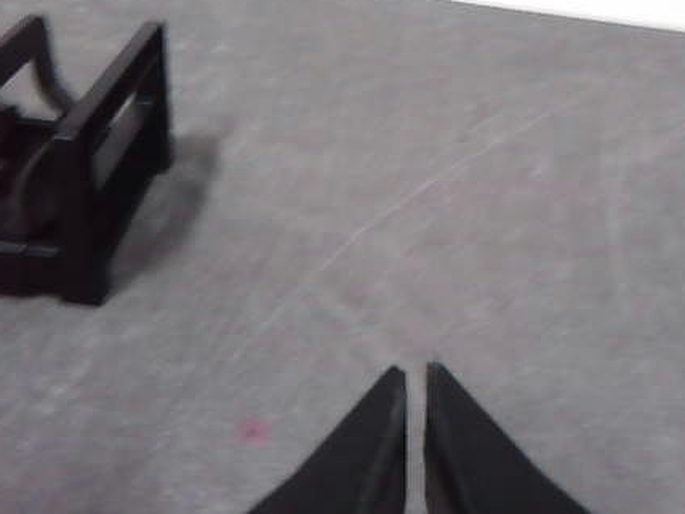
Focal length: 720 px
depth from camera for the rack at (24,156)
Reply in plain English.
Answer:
About 33.6 centimetres.
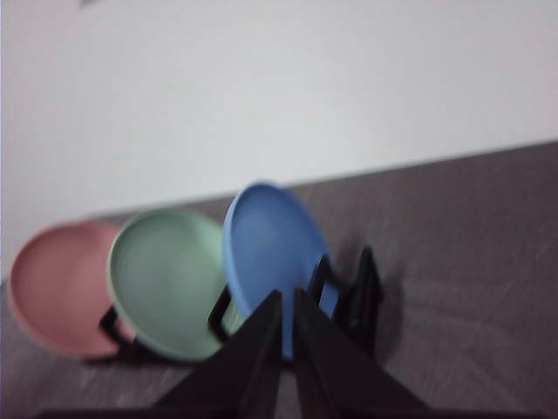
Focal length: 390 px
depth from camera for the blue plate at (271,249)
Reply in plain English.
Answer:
About 44.5 centimetres.
